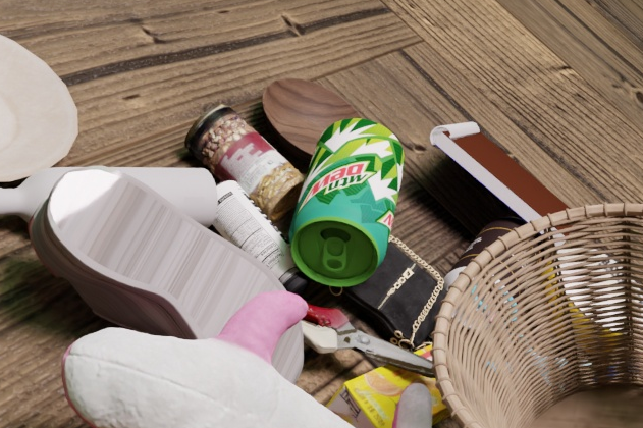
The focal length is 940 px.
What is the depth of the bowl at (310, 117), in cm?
95.2
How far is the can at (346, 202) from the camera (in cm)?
81.3
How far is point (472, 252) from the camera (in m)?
0.879
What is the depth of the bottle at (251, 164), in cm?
85.0
